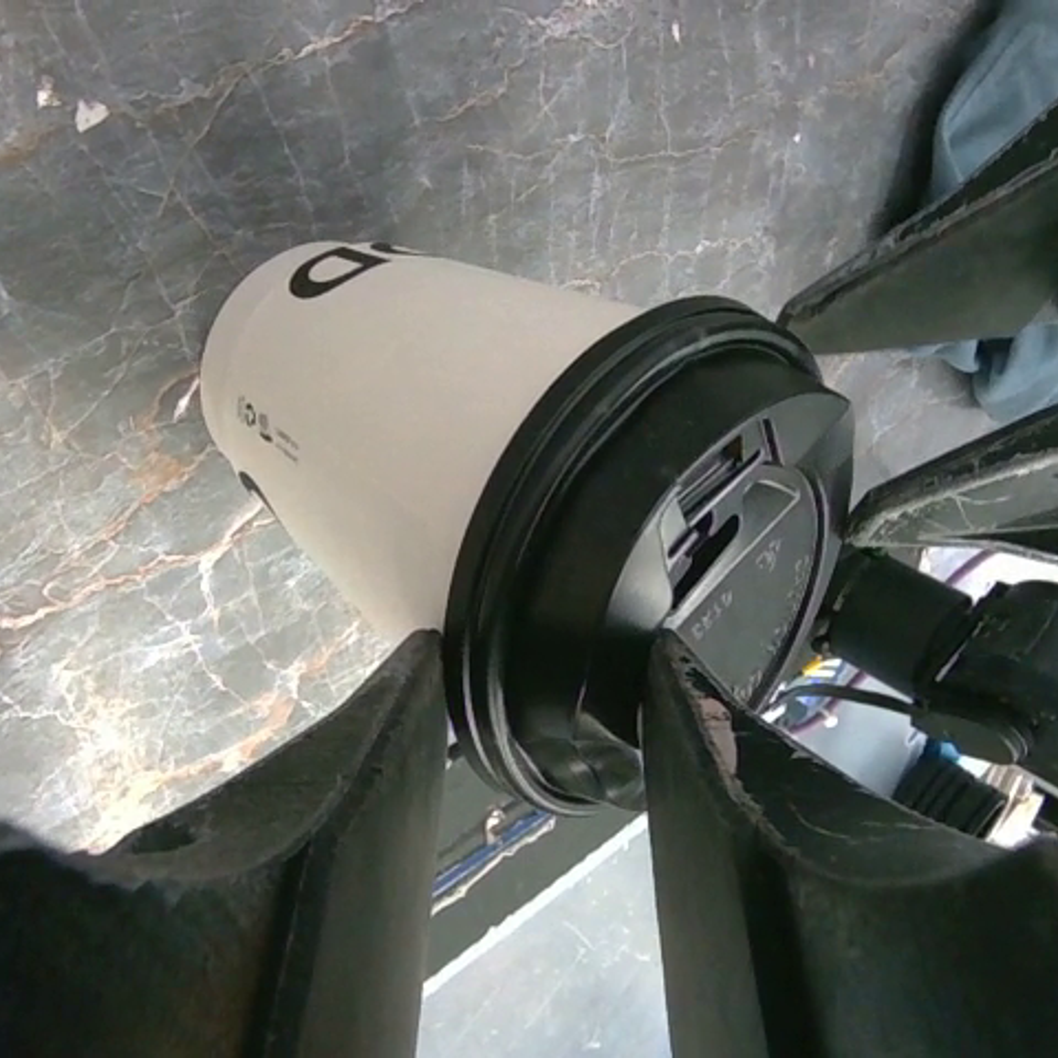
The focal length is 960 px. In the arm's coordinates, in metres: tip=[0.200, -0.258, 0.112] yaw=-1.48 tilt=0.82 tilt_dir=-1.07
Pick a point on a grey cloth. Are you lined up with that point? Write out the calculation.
Grey cloth: pixel (1048, 42)
Spot straight below the gripper: (239, 451)
Error right in the image ≈ 0.347 m
Error up in the image ≈ 0.053 m
Image right, in the arm's axes = (cos(yaw), sin(yaw)) = (cos(-1.48), sin(-1.48)) = (0.091, -0.996)
Image up, in the arm's axes = (-sin(yaw), cos(yaw)) = (0.996, 0.091)
Move = error right × image right + error up × image up = 0.347 × (0.091, -0.996) + 0.053 × (0.996, 0.091) = (0.084, -0.341) m
Goal = tip + move = (0.200, -0.258) + (0.084, -0.341) = (0.284, -0.599) m
Distance to move = √(0.084² + (-0.341)²) = 0.351 m
Lined up (within 0.02 m)? 0.351 ≥ 0.02, so no
